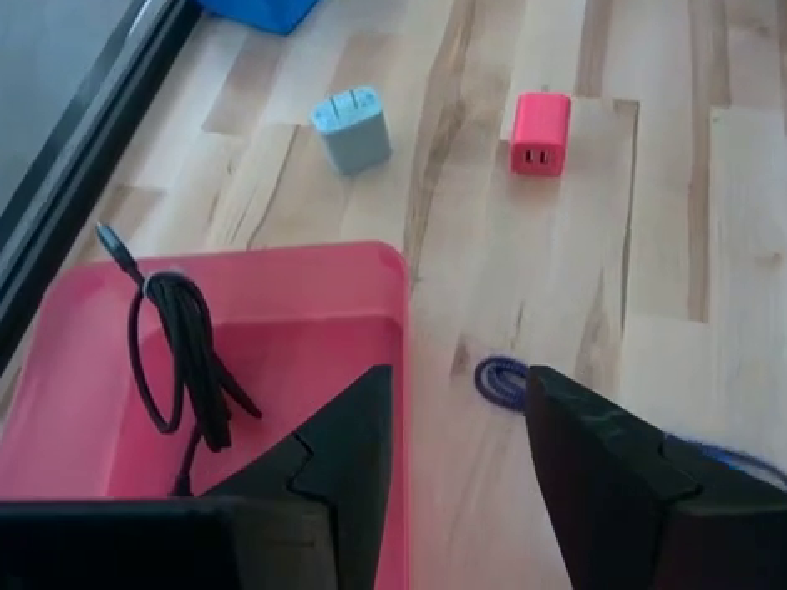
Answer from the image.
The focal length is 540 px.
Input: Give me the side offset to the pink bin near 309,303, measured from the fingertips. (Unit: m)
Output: 0.07 to the left
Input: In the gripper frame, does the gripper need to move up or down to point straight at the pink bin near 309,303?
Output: down
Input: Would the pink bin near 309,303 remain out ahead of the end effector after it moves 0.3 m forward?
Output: no
